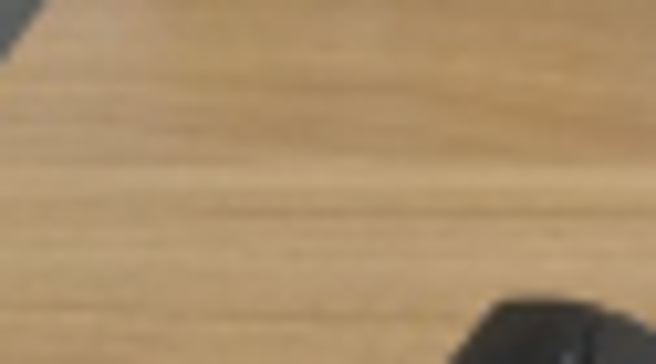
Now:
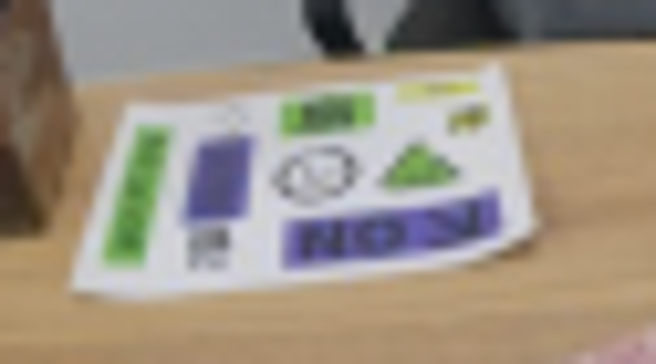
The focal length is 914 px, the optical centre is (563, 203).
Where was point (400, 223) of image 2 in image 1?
out of view
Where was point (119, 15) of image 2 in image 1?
out of view
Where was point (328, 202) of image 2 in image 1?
out of view
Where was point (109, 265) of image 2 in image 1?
out of view
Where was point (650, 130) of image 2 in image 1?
out of view
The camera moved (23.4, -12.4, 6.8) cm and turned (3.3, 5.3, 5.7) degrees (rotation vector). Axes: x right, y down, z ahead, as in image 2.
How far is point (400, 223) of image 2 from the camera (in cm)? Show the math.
In image 1: out of view, so can't triangulate
Depth by eye ≈ 37.3 cm
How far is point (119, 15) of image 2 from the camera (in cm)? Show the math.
In image 1: out of view, so can't triangulate
Depth by eye ≈ 154.6 cm
